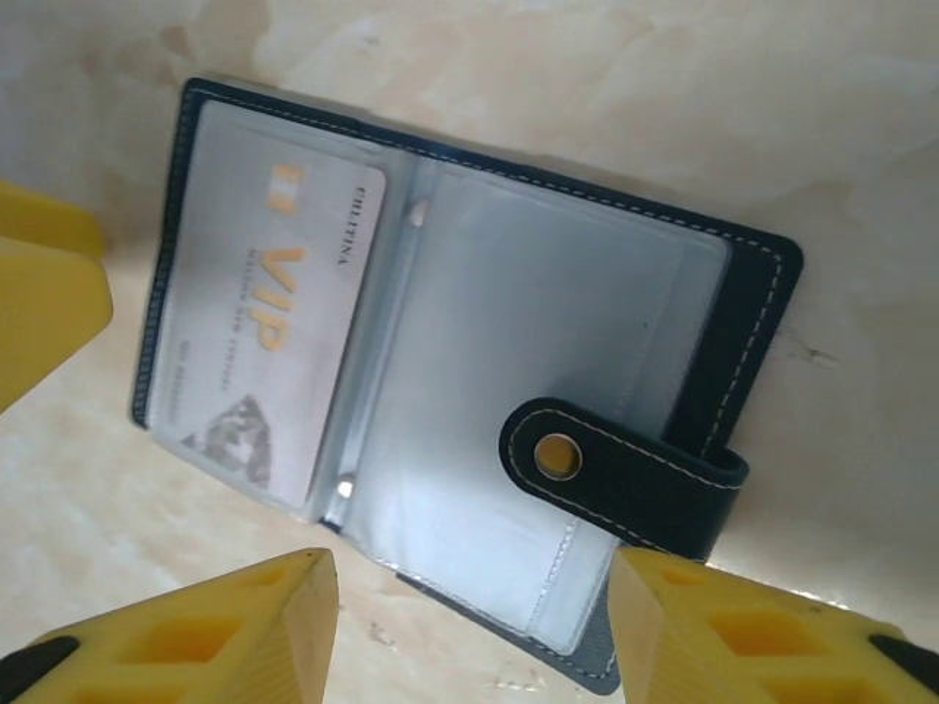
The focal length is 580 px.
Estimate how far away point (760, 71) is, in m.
0.107
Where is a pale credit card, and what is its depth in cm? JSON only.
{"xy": [279, 213], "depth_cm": 14.1}
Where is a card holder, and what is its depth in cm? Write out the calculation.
Location: (458, 286)
Endpoints: (382, 563), (500, 160)
Span in the image = √((500 - 382)² + (563 - 160)²) = 420 px
Physical span ≈ 10.6 cm
Depth = focal length × physical span / span in the image = 580 × 10.6 / 420 = 14.6 cm
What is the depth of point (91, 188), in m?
0.184
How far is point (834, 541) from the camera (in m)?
0.111
